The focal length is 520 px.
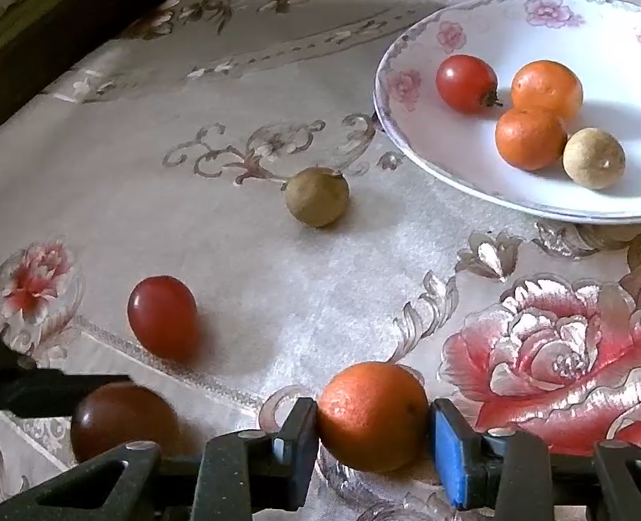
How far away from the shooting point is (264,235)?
0.785ft

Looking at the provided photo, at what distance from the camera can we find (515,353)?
17.2 centimetres

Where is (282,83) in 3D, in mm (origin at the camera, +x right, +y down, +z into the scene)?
(-25, -111, 312)

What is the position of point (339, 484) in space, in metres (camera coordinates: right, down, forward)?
(0.005, 0.075, 0.162)

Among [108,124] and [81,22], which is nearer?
[108,124]

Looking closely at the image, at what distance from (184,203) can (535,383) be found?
0.636 ft

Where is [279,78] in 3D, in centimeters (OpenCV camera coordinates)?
(-2.8, -11.7, 31.7)

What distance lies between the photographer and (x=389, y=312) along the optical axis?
19.8 cm

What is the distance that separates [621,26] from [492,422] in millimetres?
234

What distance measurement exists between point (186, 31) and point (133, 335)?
0.281m

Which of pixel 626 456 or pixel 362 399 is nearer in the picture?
pixel 626 456

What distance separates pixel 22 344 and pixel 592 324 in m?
0.268

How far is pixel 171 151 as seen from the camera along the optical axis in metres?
0.297

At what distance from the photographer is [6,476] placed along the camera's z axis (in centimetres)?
19.3

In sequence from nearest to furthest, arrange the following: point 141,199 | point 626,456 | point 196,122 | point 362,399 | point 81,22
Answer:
point 626,456, point 362,399, point 141,199, point 196,122, point 81,22

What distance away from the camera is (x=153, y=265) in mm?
246

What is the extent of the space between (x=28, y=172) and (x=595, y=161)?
13.80 inches

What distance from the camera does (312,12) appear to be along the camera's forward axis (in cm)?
35.9

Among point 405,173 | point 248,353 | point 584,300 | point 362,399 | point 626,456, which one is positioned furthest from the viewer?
point 405,173

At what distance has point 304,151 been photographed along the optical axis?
0.268m

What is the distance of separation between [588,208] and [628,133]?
0.063 m

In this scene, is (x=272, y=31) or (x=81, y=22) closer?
(x=272, y=31)

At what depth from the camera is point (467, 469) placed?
9.4 centimetres
